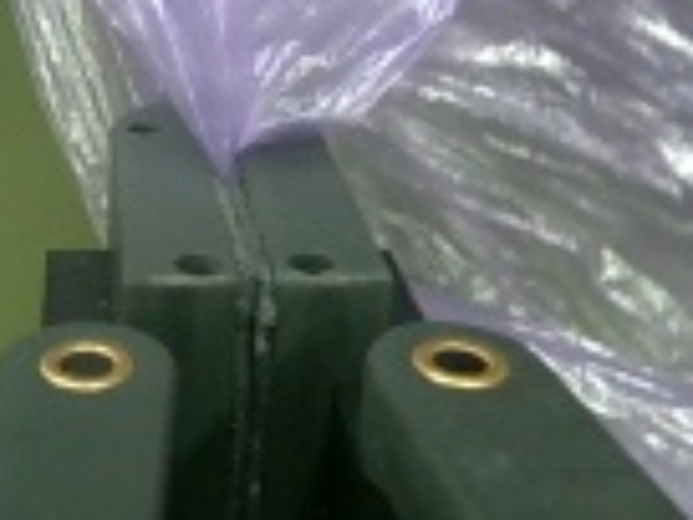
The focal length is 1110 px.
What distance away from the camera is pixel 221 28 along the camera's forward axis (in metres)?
0.115

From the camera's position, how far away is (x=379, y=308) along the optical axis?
0.093 m

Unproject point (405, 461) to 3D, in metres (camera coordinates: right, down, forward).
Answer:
(0.003, 0.013, 0.074)

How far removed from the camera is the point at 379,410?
7.9 cm

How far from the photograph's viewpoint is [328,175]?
0.106m

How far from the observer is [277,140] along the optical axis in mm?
115

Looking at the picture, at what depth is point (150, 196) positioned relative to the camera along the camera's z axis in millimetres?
98

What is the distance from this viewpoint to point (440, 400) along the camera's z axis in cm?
7.7

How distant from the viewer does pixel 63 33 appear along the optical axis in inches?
4.80

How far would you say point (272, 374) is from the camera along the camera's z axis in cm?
9.1

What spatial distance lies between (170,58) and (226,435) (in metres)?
0.041

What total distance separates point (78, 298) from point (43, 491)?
35mm

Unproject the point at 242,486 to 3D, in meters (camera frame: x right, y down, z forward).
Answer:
(-0.009, 0.019, 0.094)

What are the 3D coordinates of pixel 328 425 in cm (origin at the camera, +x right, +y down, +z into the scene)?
(-0.2, 1.4, 9.4)
